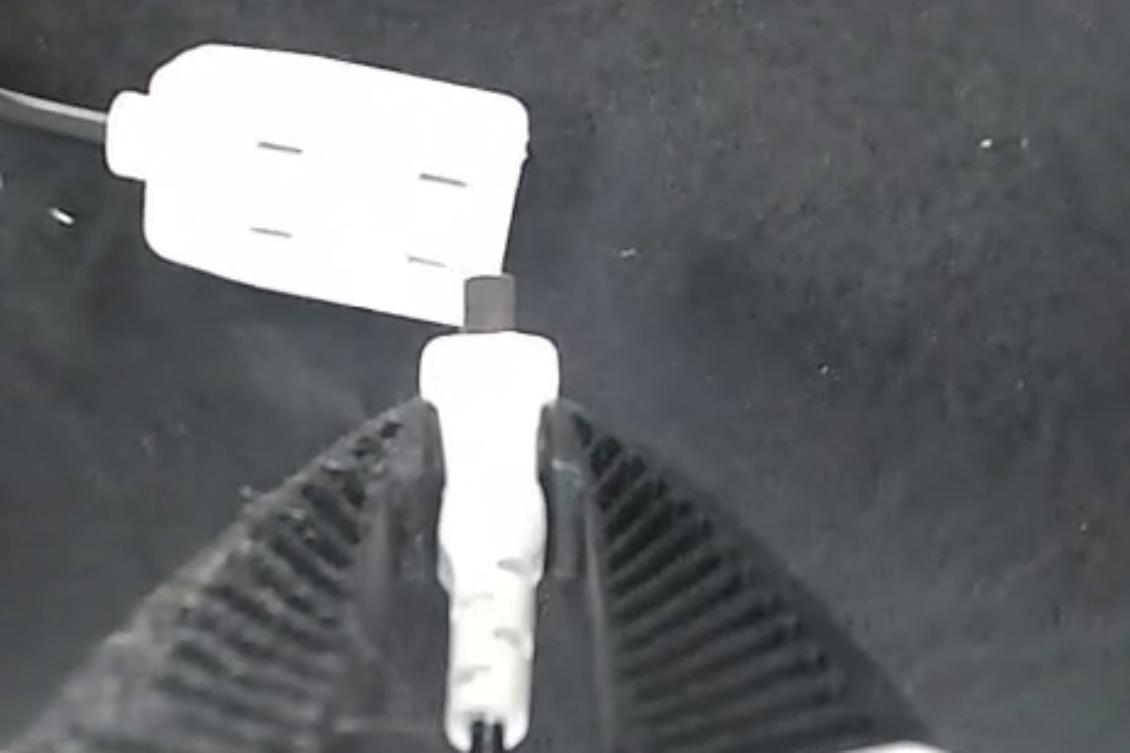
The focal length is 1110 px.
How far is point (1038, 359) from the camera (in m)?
0.171
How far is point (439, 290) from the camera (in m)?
0.150
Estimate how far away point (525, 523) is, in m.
0.125
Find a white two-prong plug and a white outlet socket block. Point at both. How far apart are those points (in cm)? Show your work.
White two-prong plug: pixel (491, 501), depth ≈ 12.6 cm
White outlet socket block: pixel (327, 182), depth ≈ 14.4 cm
Difference in the image plane ≈ 4.4 cm
Depth difference = 14.4 − 12.6 = 1.8 cm
Distance = √(difference in the image plane² + depth difference²) = √(4.4² + 1.8²) = 4.8 cm
